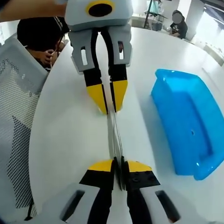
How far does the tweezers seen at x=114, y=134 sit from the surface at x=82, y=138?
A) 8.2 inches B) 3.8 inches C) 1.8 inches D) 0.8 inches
C

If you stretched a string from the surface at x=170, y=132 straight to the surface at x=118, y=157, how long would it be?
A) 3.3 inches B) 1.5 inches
A

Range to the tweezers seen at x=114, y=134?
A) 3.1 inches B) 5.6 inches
B

